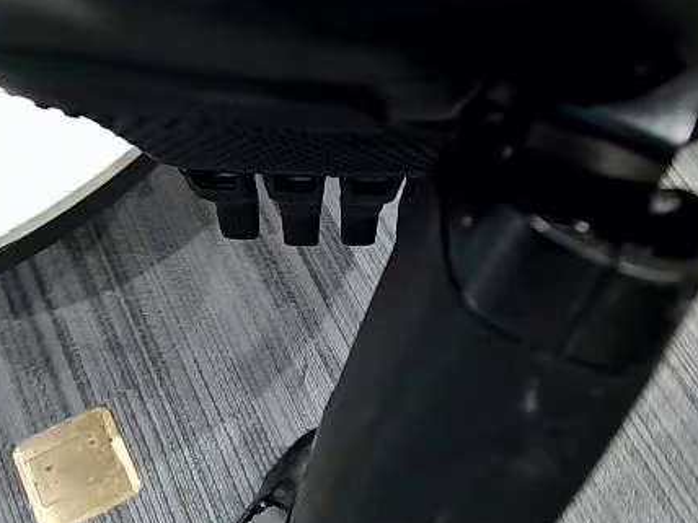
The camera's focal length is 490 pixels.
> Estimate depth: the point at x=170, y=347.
about 61.8 cm
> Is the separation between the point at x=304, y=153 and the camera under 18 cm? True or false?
true
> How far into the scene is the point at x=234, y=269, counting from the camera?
about 66.2 cm
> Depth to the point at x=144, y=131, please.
about 6.9 cm
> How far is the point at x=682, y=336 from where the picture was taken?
about 67.1 cm
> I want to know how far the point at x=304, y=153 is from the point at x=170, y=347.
about 60.1 cm
